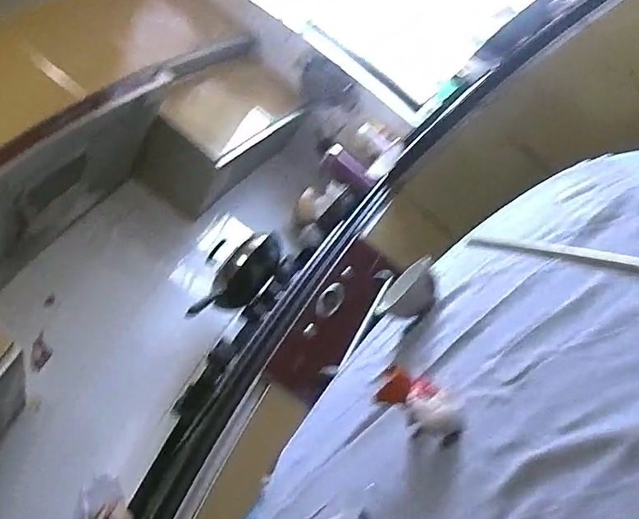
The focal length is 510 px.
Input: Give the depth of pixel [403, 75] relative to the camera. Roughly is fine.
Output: Roughly 7 feet.
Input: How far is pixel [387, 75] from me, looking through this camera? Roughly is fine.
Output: Roughly 7 feet.
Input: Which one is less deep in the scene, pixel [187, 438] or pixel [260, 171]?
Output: Pixel [187, 438].
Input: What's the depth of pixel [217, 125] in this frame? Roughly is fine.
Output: Roughly 6 feet.
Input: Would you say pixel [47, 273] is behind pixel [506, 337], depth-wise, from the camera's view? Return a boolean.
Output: True
